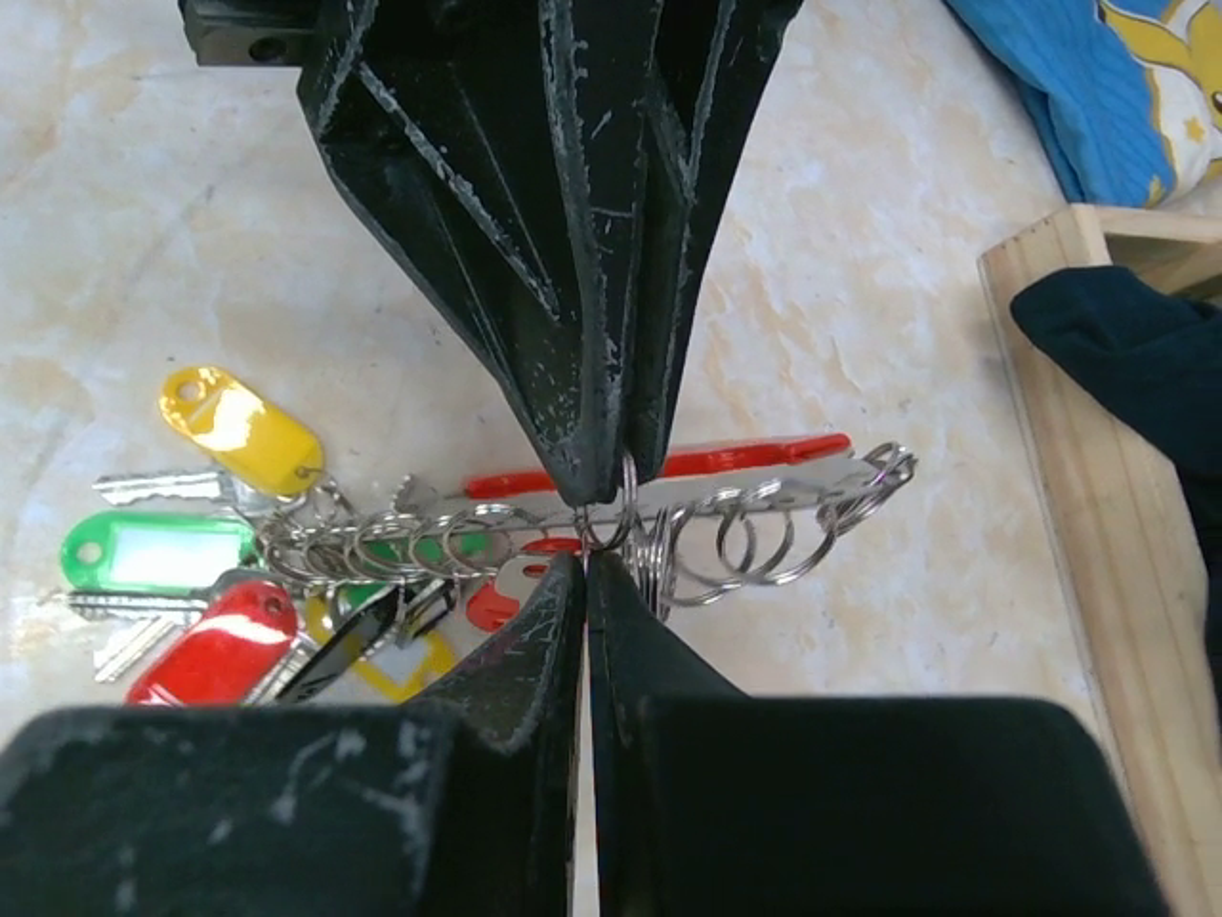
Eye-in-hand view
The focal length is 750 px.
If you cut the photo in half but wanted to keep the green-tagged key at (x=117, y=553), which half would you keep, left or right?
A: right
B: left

B: left

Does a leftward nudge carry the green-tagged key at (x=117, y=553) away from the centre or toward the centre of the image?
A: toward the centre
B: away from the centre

B: away from the centre

